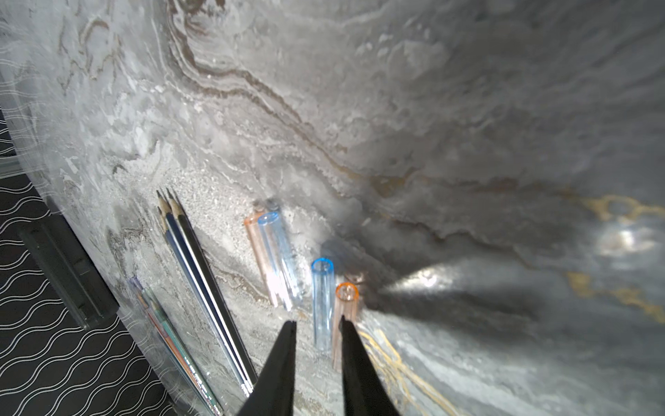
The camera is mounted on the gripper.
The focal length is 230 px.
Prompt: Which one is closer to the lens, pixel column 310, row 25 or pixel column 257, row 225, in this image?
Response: pixel column 310, row 25

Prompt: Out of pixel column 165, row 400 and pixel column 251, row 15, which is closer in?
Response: pixel column 251, row 15

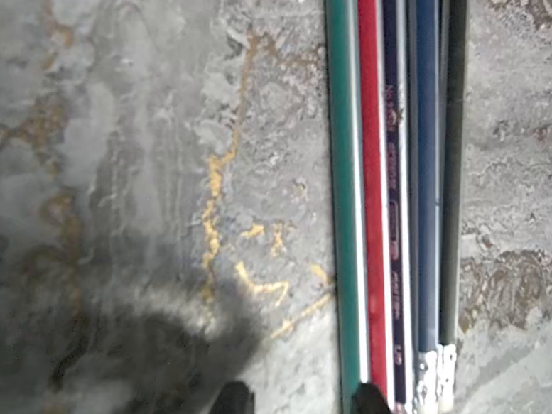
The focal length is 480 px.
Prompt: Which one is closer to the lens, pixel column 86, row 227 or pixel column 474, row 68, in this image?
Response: pixel column 86, row 227

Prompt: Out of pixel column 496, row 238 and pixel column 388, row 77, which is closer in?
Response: pixel column 388, row 77

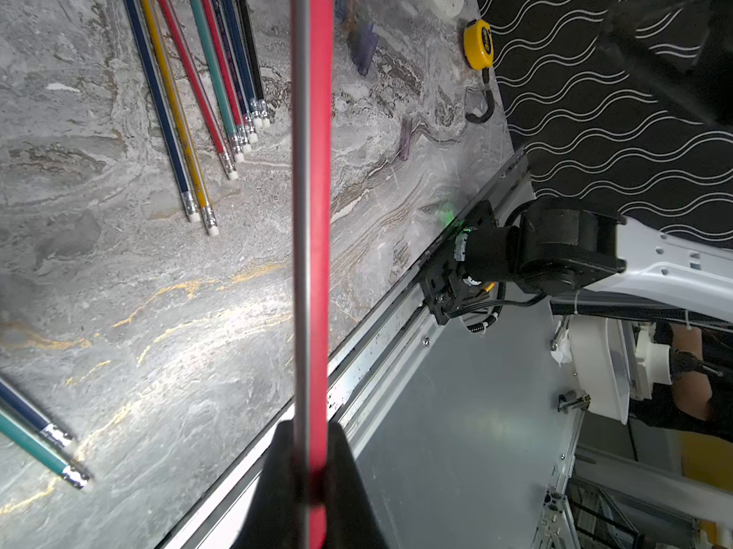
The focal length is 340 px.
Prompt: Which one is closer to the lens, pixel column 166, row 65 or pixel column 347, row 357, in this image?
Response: pixel column 166, row 65

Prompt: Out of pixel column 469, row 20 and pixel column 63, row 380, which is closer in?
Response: pixel column 63, row 380

